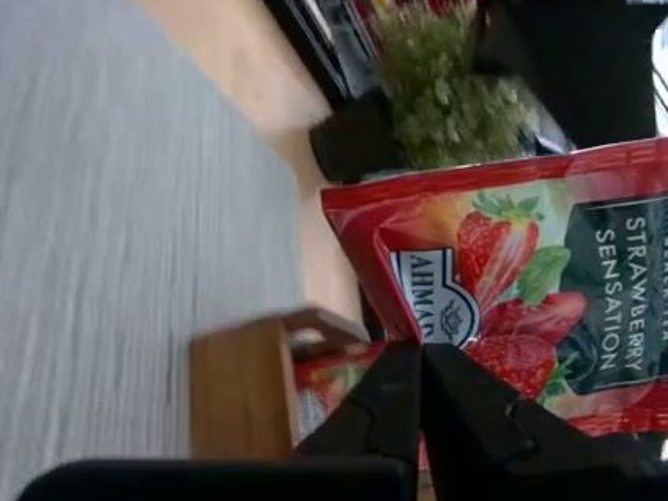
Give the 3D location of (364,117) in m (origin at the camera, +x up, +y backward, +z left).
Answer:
(0.120, -0.465, -0.029)

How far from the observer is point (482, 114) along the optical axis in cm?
41.6

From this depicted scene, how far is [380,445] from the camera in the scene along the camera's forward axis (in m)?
0.060

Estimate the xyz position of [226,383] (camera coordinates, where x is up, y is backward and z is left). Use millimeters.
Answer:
(-58, -225, 47)

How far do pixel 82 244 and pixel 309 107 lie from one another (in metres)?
0.371

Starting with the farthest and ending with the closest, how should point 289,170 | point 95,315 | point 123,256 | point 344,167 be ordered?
point 344,167, point 289,170, point 123,256, point 95,315

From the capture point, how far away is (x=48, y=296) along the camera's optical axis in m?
0.182

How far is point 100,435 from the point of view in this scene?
0.183 metres

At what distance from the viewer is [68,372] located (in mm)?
179

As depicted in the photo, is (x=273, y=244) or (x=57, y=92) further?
(x=273, y=244)

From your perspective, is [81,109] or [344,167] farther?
[344,167]

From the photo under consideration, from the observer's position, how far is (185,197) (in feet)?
0.905

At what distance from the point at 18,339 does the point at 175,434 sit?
0.077 meters

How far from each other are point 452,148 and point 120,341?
30.8cm

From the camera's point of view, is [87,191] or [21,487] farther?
[87,191]

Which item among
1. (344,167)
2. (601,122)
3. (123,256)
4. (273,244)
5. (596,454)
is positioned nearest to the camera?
(596,454)

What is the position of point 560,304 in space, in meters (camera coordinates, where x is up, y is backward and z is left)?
(-0.012, -0.111, -0.051)

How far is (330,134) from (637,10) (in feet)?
1.133

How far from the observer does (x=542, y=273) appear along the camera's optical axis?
11.0 cm

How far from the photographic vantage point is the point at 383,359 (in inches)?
3.54

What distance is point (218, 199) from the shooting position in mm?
308

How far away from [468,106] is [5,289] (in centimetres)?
34.7

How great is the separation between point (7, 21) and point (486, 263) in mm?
204
